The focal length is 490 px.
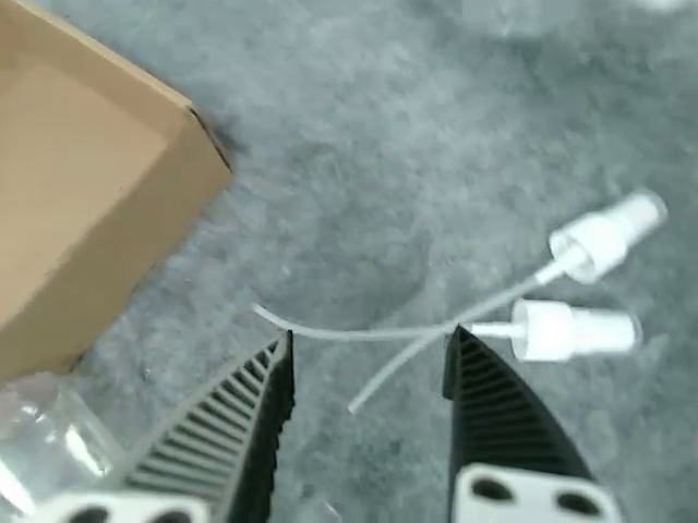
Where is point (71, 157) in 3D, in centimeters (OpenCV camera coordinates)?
(-12.5, -5.0, 22.4)

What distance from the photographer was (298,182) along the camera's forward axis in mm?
209

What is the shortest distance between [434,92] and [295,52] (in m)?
0.07

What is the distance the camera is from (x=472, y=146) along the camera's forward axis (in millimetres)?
205

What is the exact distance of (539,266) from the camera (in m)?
0.19

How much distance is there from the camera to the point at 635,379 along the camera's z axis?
0.588 feet

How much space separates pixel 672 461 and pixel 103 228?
0.22 metres

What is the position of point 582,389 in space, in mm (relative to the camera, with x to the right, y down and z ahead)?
(86, 45, 180)

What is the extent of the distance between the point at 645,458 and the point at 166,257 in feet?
0.65

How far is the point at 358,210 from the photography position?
0.20 m

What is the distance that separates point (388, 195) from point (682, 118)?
0.399 ft

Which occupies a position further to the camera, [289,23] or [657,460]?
[289,23]

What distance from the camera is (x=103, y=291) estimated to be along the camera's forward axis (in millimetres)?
206

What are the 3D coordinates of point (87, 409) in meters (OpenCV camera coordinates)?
(-0.103, 0.056, 0.195)

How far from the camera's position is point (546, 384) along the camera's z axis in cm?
18.2

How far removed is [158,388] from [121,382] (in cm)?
1.6

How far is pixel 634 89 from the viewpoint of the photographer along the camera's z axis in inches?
8.02

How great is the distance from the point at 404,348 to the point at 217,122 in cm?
12.8

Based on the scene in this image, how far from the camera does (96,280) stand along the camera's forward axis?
20.1cm
